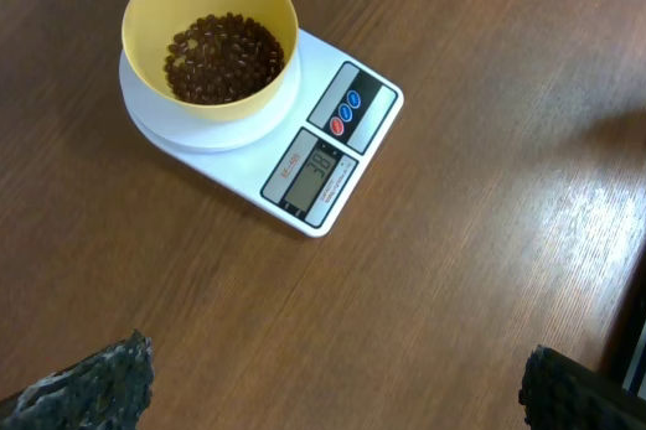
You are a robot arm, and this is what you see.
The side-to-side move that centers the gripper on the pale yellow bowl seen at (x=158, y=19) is 13.9cm to the left.
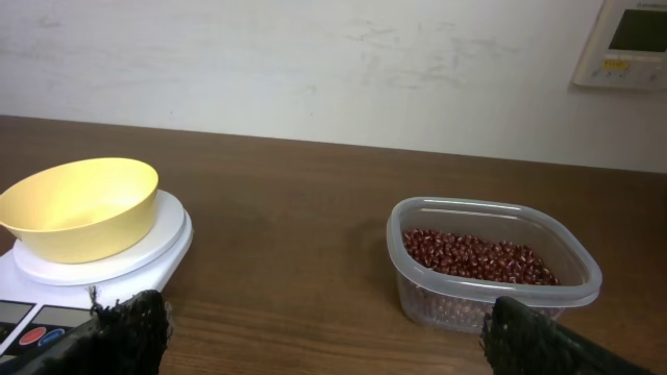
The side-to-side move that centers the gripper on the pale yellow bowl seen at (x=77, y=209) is 25.2cm to the left.
